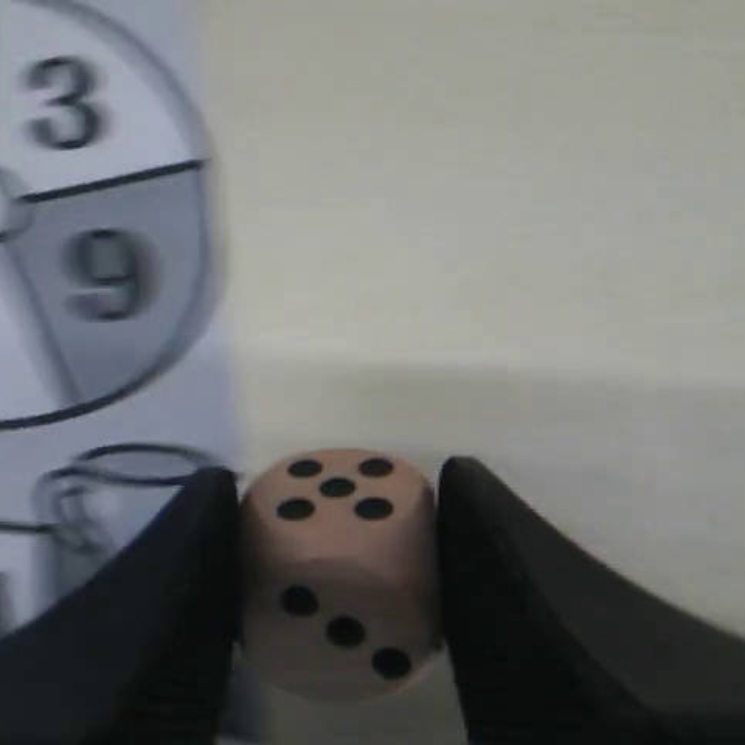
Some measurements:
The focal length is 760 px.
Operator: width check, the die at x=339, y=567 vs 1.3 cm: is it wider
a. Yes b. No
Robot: a.
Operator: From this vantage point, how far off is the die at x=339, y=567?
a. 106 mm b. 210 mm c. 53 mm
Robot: a.
